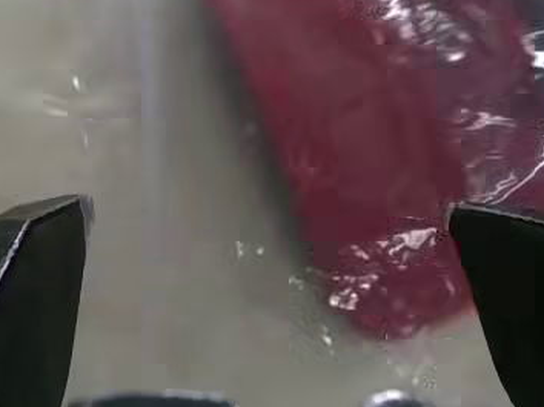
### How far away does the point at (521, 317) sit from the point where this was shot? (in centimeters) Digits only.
8.3

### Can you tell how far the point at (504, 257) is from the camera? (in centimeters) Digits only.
8.6

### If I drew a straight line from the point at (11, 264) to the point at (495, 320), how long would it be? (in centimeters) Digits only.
6.7

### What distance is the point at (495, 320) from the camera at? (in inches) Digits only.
3.5

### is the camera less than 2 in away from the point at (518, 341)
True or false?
false

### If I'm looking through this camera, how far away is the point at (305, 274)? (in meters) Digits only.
0.145

